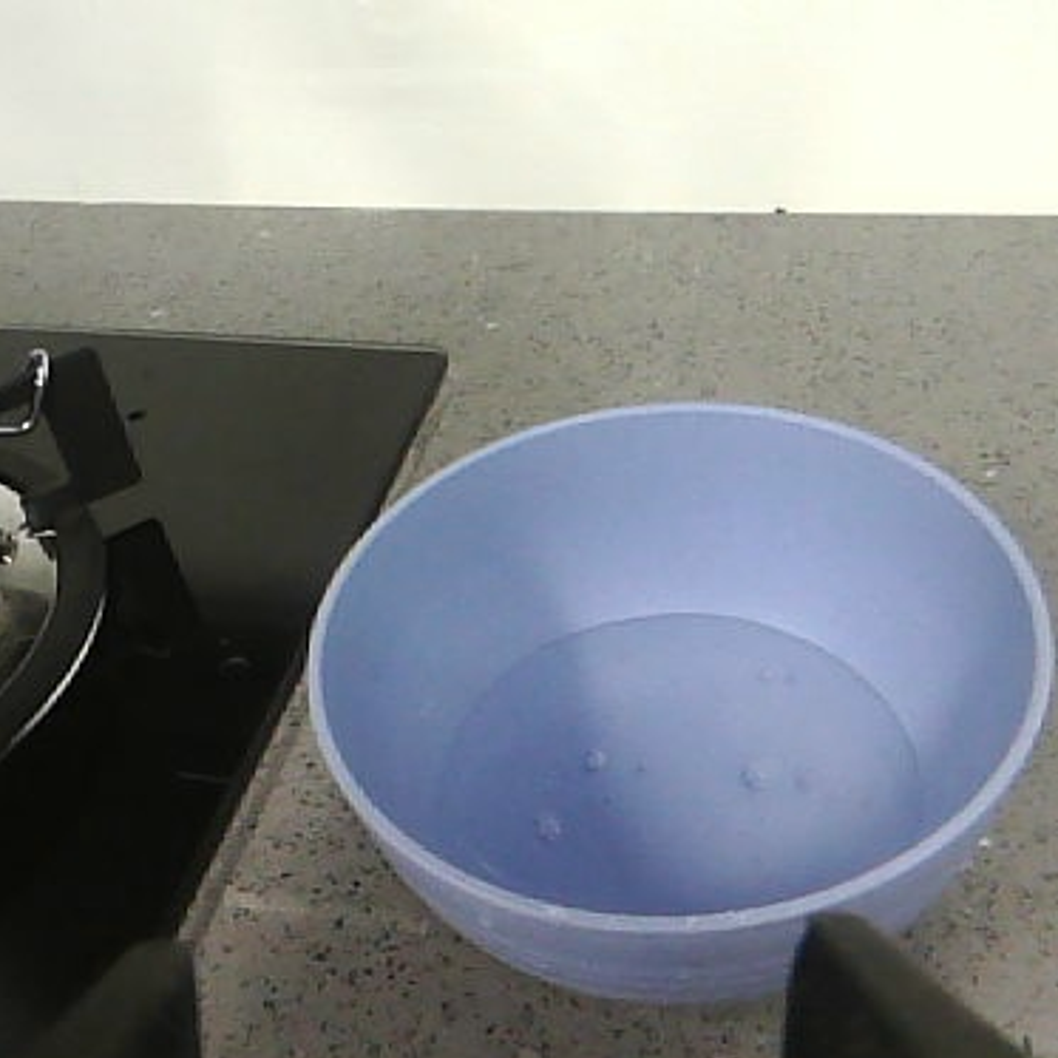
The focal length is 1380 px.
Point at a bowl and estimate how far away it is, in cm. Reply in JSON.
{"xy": [679, 679], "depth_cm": 34.6}
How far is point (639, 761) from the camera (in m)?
0.339
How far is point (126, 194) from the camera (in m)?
0.589
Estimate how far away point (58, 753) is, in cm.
37.1
